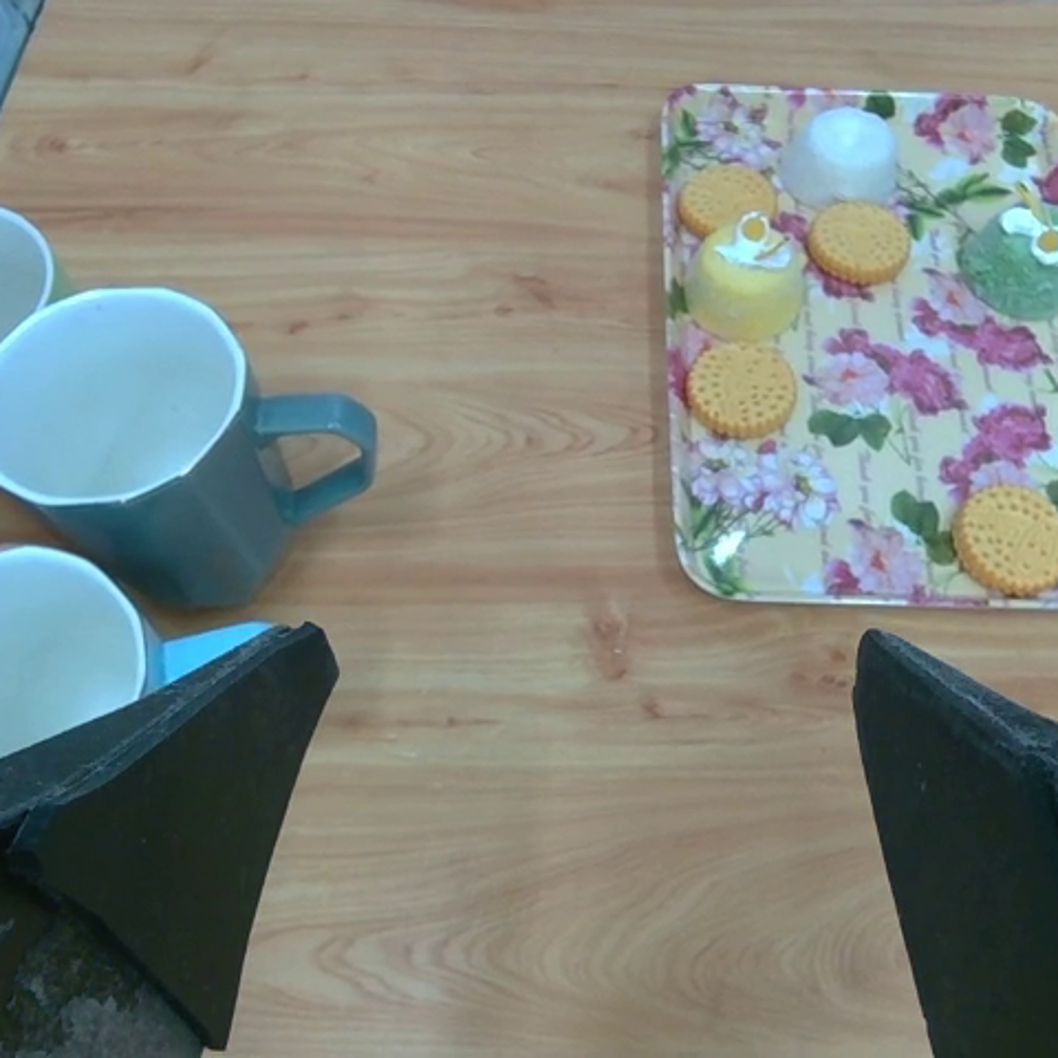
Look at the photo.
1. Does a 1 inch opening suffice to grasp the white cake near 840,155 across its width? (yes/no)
No.
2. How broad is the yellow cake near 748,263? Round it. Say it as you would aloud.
Two inches.
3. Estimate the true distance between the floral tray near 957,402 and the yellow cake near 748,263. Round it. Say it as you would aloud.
Four inches.
